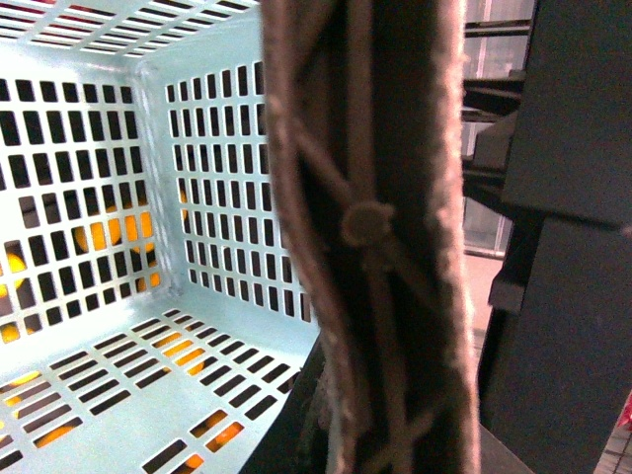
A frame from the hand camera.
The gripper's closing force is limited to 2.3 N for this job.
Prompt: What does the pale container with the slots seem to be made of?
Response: Plastic

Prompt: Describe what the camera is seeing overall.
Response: A large, dark brown, blurry part fills the middle of the view from top to bottom. To its left is a pale container with rows of slots, and orange and yellow shapes show through some of them. Dark, blocky parts take up much of the right side.

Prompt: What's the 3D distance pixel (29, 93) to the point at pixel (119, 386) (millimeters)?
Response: Approx. 200 mm

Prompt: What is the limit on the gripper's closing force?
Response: 2.3 N

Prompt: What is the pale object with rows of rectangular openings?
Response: A slotted basket or crate

